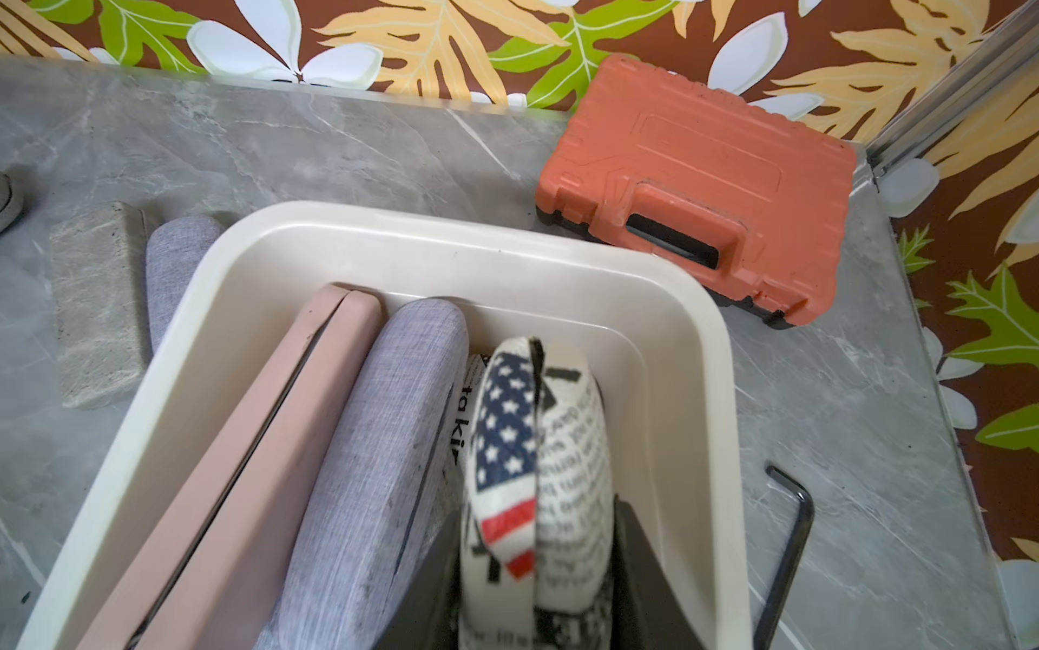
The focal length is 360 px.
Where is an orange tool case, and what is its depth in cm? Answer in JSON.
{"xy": [679, 174], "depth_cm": 33.2}
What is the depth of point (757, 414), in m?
0.321
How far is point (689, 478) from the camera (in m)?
0.150
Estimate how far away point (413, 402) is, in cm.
16.9
